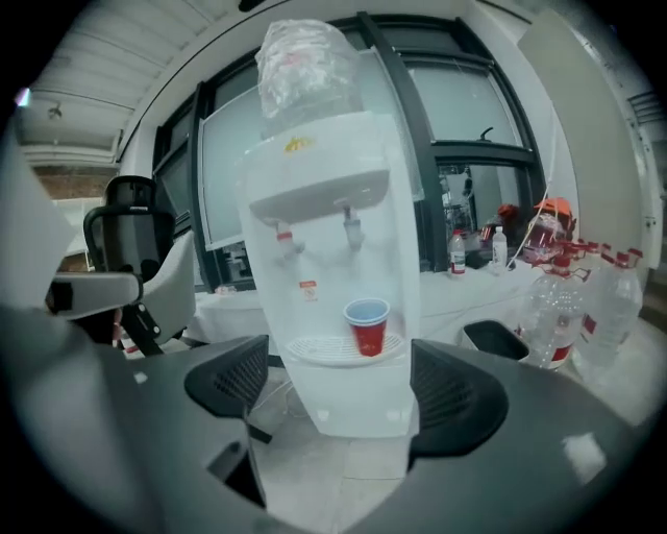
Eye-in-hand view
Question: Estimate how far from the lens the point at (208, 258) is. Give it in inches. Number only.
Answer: 44

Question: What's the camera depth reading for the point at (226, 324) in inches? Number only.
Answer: 32

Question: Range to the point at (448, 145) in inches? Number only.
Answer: 25

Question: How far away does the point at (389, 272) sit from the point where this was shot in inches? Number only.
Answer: 11

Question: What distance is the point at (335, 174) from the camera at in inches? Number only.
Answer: 9

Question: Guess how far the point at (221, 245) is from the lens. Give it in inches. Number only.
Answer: 44

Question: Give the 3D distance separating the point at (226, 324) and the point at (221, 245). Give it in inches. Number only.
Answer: 26

